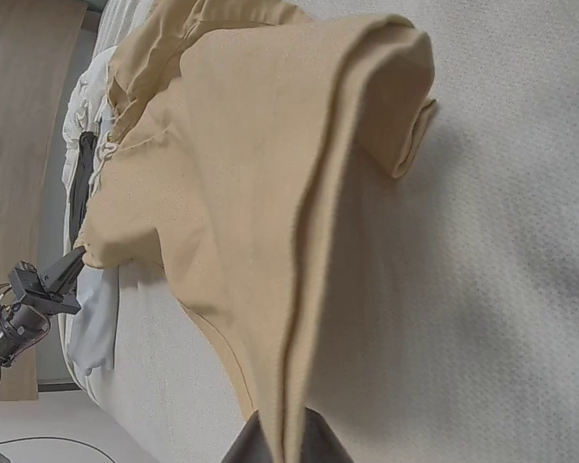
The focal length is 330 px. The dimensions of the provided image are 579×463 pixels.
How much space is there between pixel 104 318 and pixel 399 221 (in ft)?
1.39

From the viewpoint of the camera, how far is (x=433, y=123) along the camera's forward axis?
107 millimetres

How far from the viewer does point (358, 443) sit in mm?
117

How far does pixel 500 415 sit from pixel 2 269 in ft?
3.70

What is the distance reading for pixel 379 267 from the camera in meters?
0.12

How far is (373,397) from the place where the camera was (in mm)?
115

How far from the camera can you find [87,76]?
54.3 centimetres

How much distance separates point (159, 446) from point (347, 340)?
276mm

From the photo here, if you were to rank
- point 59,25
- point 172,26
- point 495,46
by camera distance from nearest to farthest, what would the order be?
point 495,46, point 172,26, point 59,25

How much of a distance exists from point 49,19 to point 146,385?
4.695 feet

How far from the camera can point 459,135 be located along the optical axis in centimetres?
9.9

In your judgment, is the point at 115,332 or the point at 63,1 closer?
the point at 115,332

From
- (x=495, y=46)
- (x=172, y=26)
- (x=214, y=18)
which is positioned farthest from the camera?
(x=172, y=26)

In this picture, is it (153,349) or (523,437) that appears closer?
(523,437)

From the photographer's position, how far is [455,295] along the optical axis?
0.10 meters

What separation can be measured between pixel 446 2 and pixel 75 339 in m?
0.56

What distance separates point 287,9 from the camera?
169mm

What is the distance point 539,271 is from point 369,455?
93 mm

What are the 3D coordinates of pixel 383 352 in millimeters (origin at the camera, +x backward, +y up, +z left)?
(-114, -44, -35)

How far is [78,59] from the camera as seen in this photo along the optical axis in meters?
1.11

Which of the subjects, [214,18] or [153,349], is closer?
[214,18]

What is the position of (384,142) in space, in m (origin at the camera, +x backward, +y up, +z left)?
(-0.110, 0.031, -0.033)

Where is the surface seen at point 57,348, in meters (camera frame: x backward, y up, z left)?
(-0.836, -0.353, 0.707)
